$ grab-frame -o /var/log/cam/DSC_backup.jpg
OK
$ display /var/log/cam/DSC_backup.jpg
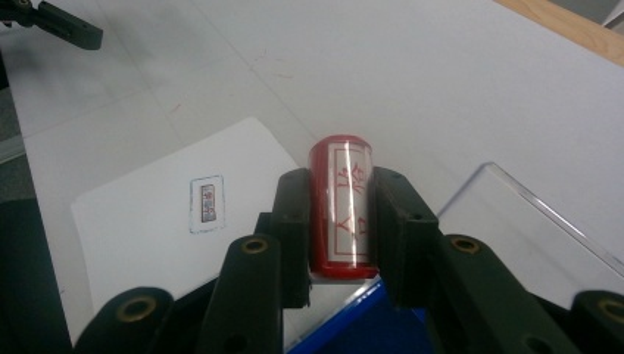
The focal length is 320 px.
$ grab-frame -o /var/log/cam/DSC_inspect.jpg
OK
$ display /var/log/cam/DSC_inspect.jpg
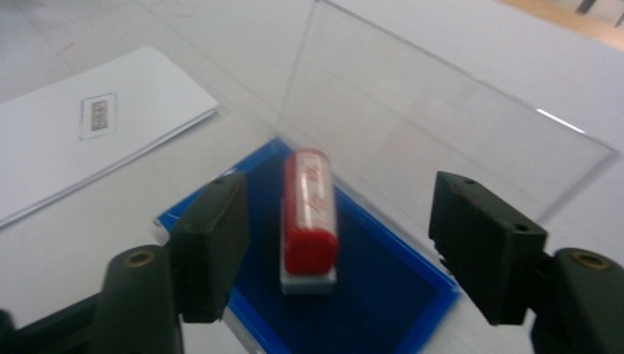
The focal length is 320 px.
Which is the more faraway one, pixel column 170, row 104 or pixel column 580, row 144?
pixel column 170, row 104

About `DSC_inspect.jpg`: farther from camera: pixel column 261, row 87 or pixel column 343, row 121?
pixel column 261, row 87

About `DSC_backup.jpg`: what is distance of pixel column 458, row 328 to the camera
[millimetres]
61 millimeters

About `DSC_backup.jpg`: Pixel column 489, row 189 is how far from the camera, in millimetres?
235 millimeters

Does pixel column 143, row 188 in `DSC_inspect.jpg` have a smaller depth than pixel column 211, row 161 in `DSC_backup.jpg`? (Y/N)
Y

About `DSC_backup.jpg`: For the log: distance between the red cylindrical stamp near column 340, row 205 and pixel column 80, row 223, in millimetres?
210 millimeters

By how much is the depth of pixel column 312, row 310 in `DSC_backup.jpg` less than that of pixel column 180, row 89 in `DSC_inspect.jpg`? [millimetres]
54 millimeters

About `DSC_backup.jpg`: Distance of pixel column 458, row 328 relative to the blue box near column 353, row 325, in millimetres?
120 millimeters

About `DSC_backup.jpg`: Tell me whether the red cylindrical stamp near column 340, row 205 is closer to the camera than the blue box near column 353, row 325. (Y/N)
Y

